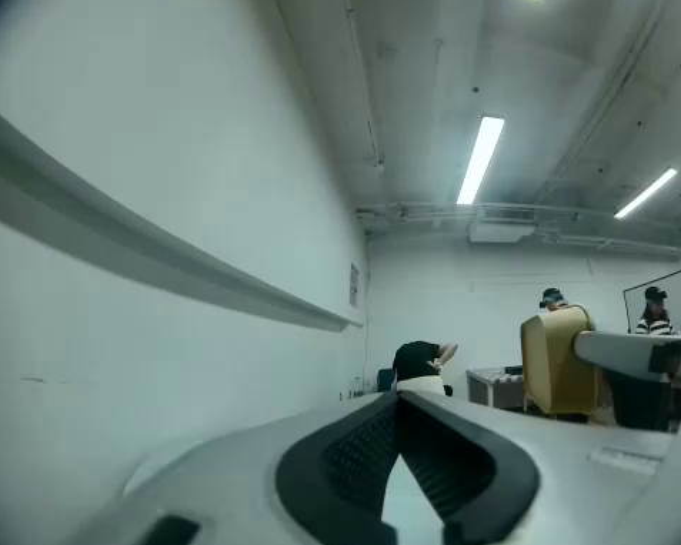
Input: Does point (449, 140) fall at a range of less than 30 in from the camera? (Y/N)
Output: N
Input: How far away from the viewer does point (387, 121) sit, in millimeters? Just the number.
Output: 1964
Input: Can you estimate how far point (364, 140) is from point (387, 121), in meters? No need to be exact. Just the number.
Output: 0.32
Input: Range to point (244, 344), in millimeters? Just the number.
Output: 1289
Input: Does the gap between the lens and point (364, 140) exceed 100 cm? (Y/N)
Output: Y
